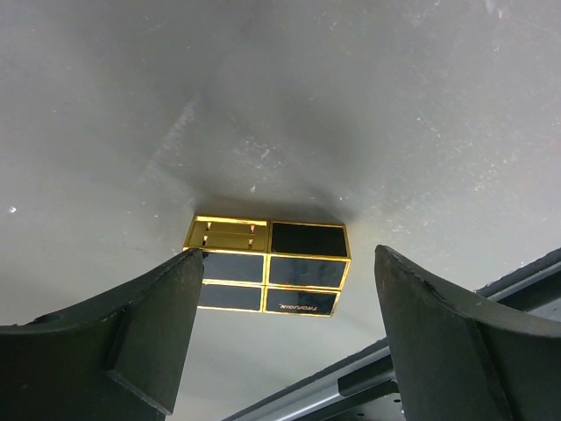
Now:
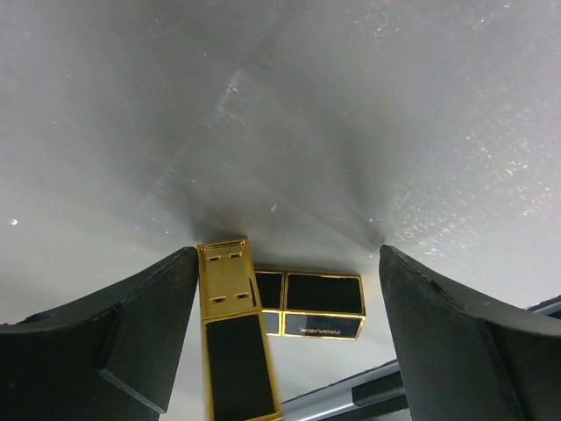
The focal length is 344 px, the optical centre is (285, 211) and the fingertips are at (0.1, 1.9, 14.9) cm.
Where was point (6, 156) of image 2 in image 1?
[8, 144]
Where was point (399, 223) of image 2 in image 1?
[367, 201]
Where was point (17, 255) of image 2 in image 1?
[14, 244]
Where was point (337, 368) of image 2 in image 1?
[322, 354]
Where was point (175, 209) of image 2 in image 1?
[165, 190]
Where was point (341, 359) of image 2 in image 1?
[324, 342]
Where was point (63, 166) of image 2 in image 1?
[61, 152]
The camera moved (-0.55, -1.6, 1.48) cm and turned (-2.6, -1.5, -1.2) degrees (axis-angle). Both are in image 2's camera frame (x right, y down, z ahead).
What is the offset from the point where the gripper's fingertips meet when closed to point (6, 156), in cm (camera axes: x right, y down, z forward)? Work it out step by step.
In image 1: (8, 144)
Lens distortion: small
With the camera's turn undone = (8, 144) rotated by (2.6, 1.5, 1.2) degrees = (21, 124)
Disparity in y = 124 - 156 = -32 px
Pixels from centre = 124 - 211 = -87 px
Depth = (focal length * move down - pixels from centre * move ahead) / disparity = (344 * (-1.6) - (-87) * 1.48) / (-32) = (-550.4 - (-128.76)) / (-32) = -421.64 / (-32) = 13.2 cm
Right of the camera ≈ -10.9 cm
Down from the camera ≈ -2.1 cm
Offset = (right, down, depth) - fingertips = (-10.9, -2.1, 13.2) - (0.1, 1.9, 14.9) = (-11.0, -4.0, -1.7) cm
Between the fingers? no
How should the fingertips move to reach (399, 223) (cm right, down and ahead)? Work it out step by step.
In image 1: (367, 201)
Lens distortion: small
With the camera's turn undone = (367, 201) rotated by (2.6, 1.5, 1.2) degrees = (377, 187)
Disparity in y = 187 - 223 = -36 px
Pixels from centre = 187 - 211 = -24 px
Depth = (focal length * move down - pixels from centre * move ahead) / disparity = (344 * (-1.6) - (-24) * 1.48) / (-36) = (-550.4 - (-35.52)) / (-36) = -514.88 / (-36) = 14.3 cm
Right of the camera = (x - centre x) * depth / focal length = (399 - 285) * 14.3 / 344 = 4.7 cm
Down from the camera = (y - centre y) * depth / focal length = (223 - 211) * 14.3 / 344 = 0.5 cm
Offset = (right, down, depth) - fingertips = (4.7, 0.5, 14.3) - (0.1, 1.9, 14.9) = (4.6, -1.4, -0.6) cm
Between the fingers? maybe
